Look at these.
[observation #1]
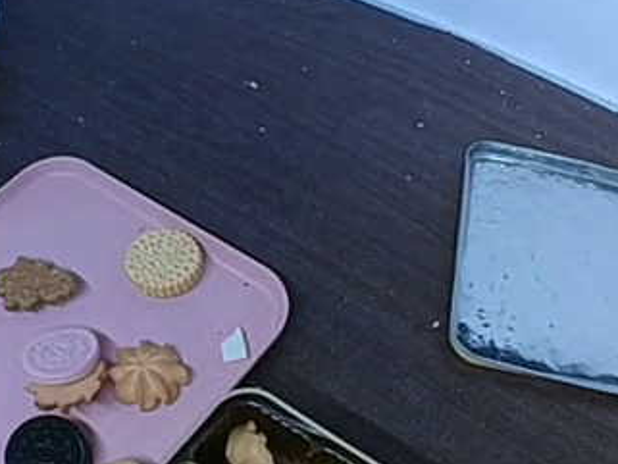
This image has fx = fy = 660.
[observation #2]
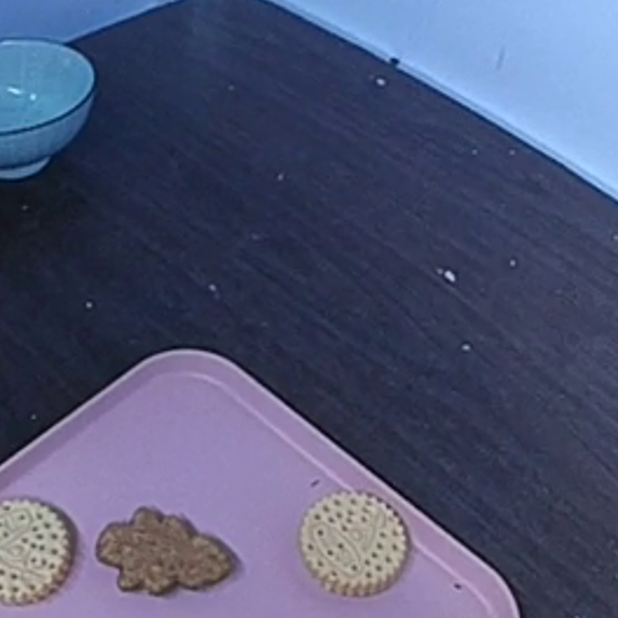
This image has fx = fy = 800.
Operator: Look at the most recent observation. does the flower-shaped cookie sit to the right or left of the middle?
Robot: Left
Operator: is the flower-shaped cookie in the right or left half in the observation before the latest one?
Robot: Left
